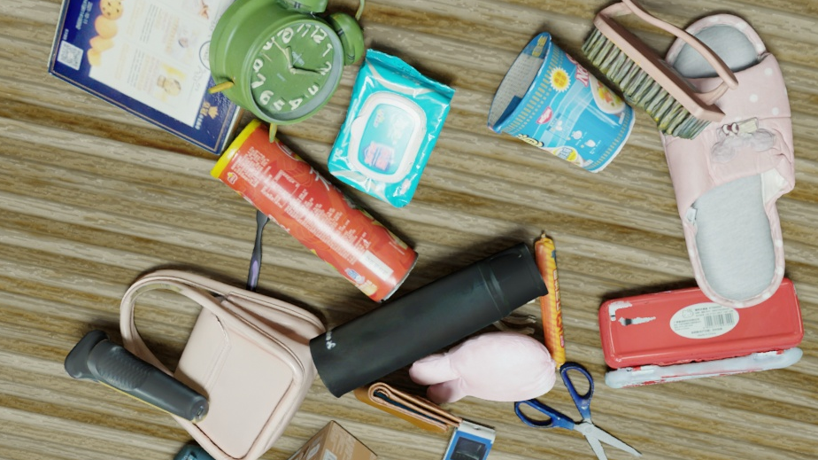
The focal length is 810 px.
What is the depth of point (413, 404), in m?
0.883
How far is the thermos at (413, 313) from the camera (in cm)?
84.0
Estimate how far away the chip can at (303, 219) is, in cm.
82.4
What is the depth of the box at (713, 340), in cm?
87.2
